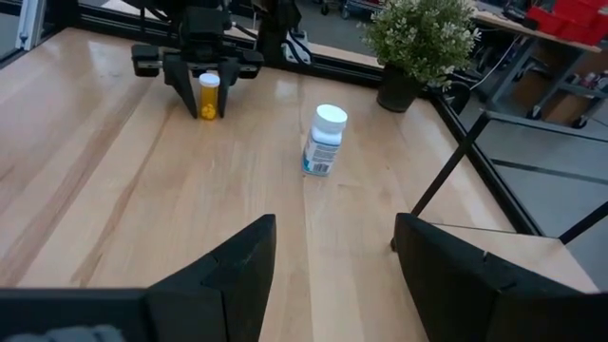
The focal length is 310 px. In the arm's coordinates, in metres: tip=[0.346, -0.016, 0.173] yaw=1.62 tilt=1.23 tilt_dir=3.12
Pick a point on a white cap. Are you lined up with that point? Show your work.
White cap: at (330, 118)
Going straight down, the gripper lands: below the image
Gap right in the image ≈ 0.038 m
Gap up in the image ≈ 0.248 m
Image right, in the arm's axes = (cos(yaw), sin(yaw)) = (cos(1.62), sin(1.62)) = (-0.049, 0.999)
Image up, in the arm's axes = (-sin(yaw), cos(yaw)) = (-0.999, -0.049)
Move = gap right × image right + gap up × image up = 0.038 × (-0.049, 0.999) + 0.248 × (-0.999, -0.049) = (-0.250, 0.026) m
Target = tip + move = (0.346, -0.016) + (-0.250, 0.026) = (0.096, 0.010) m
Length of the move = √((-0.250)² + 0.026²) = 0.251 m
Lined up (within 0.02 m)? 0.251 ≥ 0.02, so no
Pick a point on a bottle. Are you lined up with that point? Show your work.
Bottle: at (324, 142)
Going straight down, the gripper lands: below the image
Gap right in the image ≈ 0.038 m
Gap up in the image ≈ 0.238 m
Image right, in the arm's axes = (cos(yaw), sin(yaw)) = (cos(1.62), sin(1.62)) = (-0.049, 0.999)
Image up, in the arm's axes = (-sin(yaw), cos(yaw)) = (-0.999, -0.049)
Move = gap right × image right + gap up × image up = 0.038 × (-0.049, 0.999) + 0.238 × (-0.999, -0.049) = (-0.240, 0.026) m
Target = tip + move = (0.346, -0.016) + (-0.240, 0.026) = (0.106, 0.010) m
Length of the move = √((-0.240)² + 0.026²) = 0.241 m
Lined up (within 0.02 m)? 0.241 ≥ 0.02, so no
